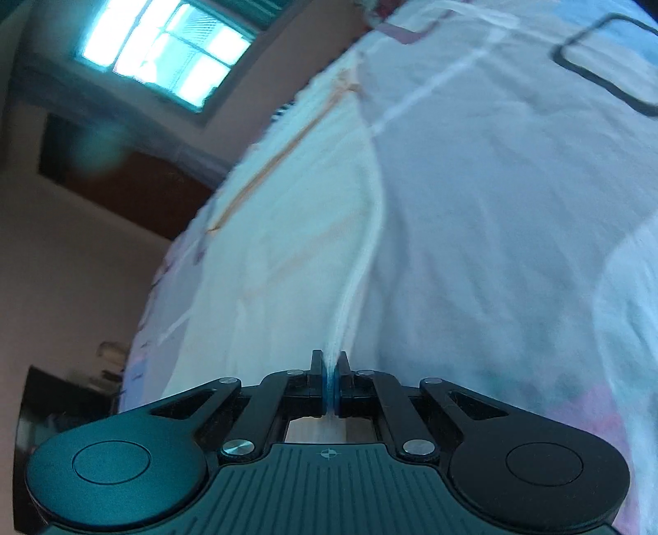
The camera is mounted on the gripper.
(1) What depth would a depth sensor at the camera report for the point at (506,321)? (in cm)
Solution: 12.3 cm
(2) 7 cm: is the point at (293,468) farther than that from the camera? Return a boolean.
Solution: false
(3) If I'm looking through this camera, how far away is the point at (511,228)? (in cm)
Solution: 13.6 cm
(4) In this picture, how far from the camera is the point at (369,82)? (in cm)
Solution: 33.0 cm
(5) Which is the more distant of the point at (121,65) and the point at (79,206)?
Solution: the point at (79,206)
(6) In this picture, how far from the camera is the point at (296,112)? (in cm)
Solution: 48.6 cm
